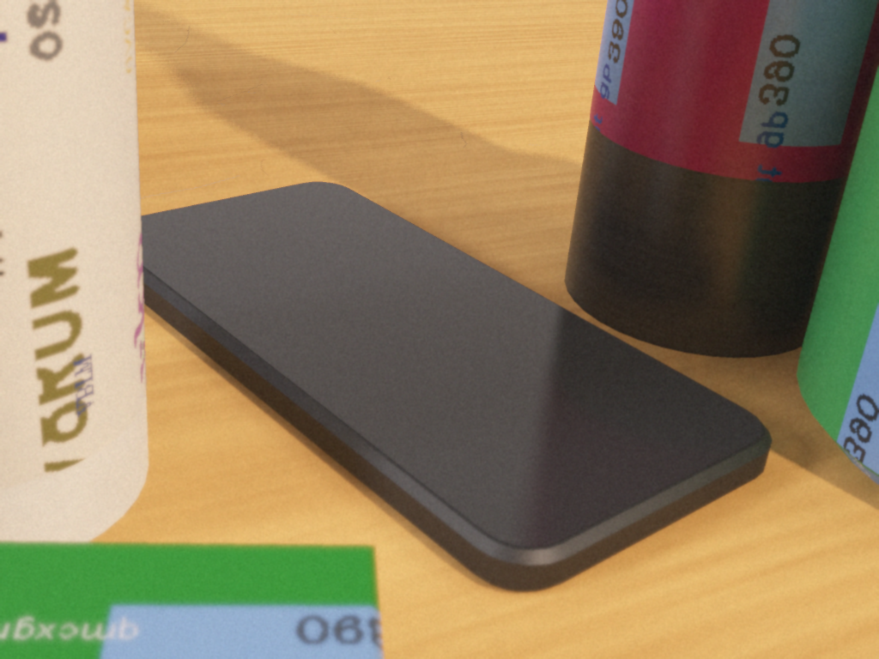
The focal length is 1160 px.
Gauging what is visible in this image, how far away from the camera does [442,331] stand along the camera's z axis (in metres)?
0.228

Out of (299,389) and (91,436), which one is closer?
(91,436)

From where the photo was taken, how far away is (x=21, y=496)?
16.3 centimetres

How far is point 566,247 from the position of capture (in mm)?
291

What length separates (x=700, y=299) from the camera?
241 mm

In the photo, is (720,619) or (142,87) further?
(142,87)

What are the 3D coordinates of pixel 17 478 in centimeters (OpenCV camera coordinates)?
(-5.9, 2.1, 16.1)

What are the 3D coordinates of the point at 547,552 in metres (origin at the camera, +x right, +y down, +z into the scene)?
(0.016, 0.033, 0.171)

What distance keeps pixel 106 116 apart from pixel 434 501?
0.245 ft

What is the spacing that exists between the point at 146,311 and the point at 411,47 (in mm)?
238

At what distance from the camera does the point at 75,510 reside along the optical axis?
0.171m

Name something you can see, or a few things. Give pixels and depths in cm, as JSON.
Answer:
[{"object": "phone", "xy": [445, 381], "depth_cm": 21.1}]

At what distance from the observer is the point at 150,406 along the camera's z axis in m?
0.210

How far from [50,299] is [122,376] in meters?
0.022

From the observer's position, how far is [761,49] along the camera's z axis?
0.216 meters

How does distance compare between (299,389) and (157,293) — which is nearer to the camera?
(299,389)

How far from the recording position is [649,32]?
0.226 metres

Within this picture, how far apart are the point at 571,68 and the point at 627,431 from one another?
269 millimetres
